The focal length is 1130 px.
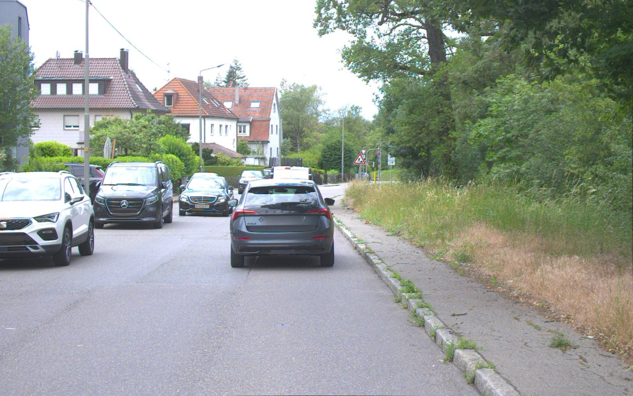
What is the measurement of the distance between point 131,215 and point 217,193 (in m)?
9.08

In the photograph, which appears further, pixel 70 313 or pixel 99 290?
pixel 99 290

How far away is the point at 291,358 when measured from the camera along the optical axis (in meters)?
10.1

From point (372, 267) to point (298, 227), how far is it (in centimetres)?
282

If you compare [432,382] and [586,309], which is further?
[586,309]

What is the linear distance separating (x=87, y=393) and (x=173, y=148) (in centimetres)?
5173

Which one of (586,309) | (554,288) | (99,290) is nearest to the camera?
(586,309)

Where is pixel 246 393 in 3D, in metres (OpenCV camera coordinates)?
(-0.50, 1.45, 8.29)

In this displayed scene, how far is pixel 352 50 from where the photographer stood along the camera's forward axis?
5381 cm

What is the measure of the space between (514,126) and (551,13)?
71.5ft

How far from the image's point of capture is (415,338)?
1135 cm

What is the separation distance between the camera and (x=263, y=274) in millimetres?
18459

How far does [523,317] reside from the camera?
39.7 ft

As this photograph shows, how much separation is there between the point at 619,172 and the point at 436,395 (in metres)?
18.9

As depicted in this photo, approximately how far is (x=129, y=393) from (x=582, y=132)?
2462cm

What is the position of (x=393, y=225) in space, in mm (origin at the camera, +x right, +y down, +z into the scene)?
(2328, 935, 33338)

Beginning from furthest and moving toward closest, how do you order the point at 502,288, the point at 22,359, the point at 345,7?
the point at 345,7 > the point at 502,288 > the point at 22,359

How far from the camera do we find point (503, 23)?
14.9 metres

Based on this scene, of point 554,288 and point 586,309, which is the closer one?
point 586,309

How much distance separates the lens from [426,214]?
26.0 m

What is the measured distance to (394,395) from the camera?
27.0ft

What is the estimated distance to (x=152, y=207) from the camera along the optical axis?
3144cm

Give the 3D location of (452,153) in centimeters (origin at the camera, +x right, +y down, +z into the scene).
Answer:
(599, -174, 4917)
